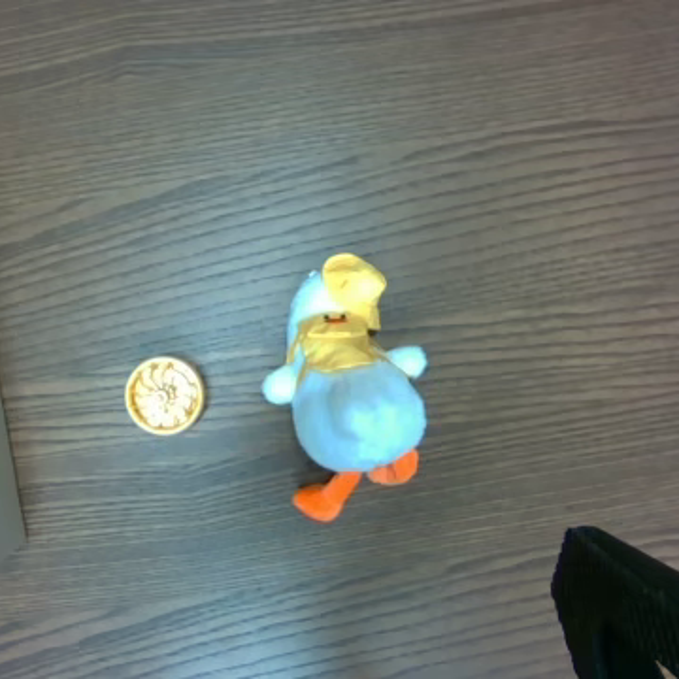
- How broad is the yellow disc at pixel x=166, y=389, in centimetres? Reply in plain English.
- roughly 5 cm
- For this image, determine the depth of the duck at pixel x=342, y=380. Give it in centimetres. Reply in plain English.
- The depth is 35 cm.
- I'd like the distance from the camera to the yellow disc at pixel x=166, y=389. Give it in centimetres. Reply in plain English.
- 40 cm from the camera.
